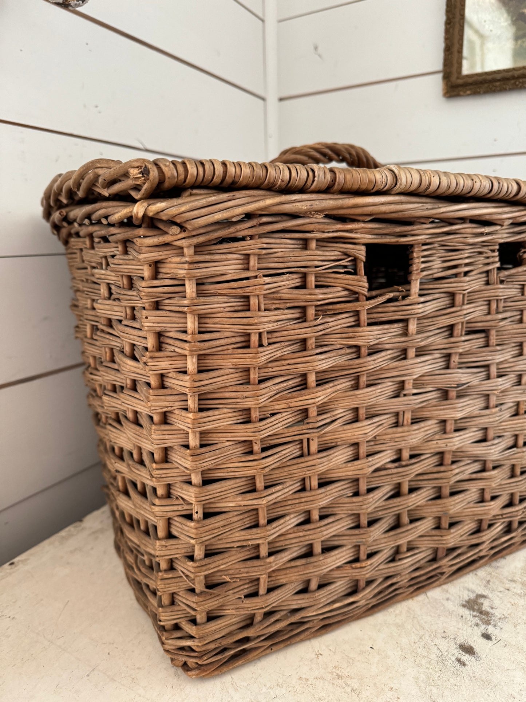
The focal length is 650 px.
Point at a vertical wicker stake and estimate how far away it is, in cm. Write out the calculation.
Position in the image: (254, 419)
Opposite edges: (254, 236), (262, 615)
Span in the image = √((262 - 254)² + (615 - 236)²) = 379 px
Physical span ≈ 29.5 cm
Distance from the camera = focal length × physical span / span in the image = 650 × 29.5 / 379 = 50.6 cm
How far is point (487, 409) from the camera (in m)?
0.628
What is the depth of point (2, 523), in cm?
69.5
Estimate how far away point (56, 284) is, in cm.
72.5
